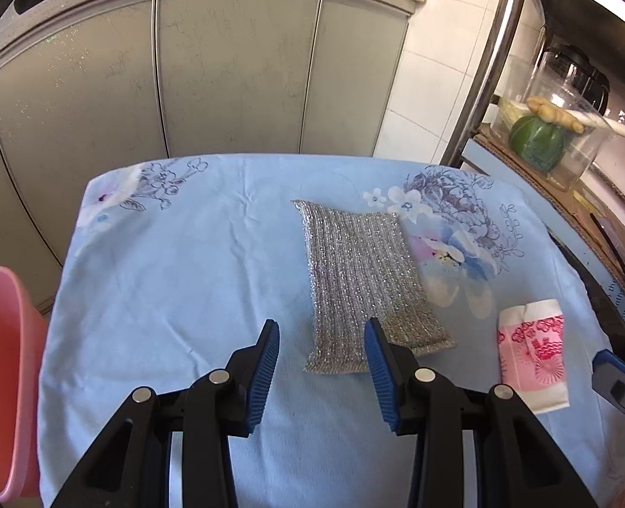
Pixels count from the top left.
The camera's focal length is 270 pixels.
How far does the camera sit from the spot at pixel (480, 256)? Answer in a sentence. The camera depth at the spot at pixel (480, 256) is 21 cm.
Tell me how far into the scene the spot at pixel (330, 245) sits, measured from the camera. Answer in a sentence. The distance between the lens and the spot at pixel (330, 245) is 18 cm.
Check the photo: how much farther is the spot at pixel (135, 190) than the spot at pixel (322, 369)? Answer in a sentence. The depth of the spot at pixel (135, 190) minus the depth of the spot at pixel (322, 369) comes out to 6 cm.
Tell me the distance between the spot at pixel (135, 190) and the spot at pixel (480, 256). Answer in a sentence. The spot at pixel (135, 190) and the spot at pixel (480, 256) are 32 cm apart.
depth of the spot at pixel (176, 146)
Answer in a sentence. Along the camera's viewing axis, the spot at pixel (176, 146) is 55 cm out.
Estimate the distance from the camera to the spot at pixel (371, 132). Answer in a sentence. Relative to the camera, the spot at pixel (371, 132) sits at a depth of 95 cm.
